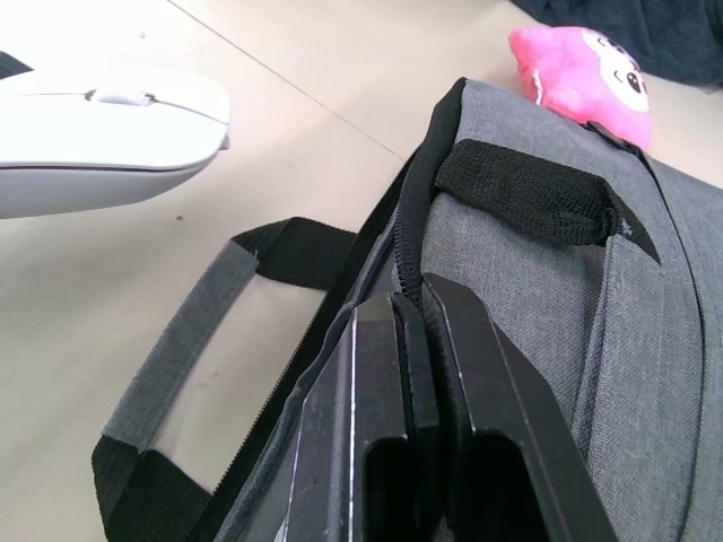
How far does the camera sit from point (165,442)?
It's 17.0 centimetres away.
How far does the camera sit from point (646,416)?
It's 9.8 centimetres away.
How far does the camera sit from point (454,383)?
It's 6.2 centimetres away.
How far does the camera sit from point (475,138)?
It's 15.0 centimetres away.
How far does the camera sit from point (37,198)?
It's 12.1 centimetres away.
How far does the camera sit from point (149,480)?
It's 16.1 centimetres away.
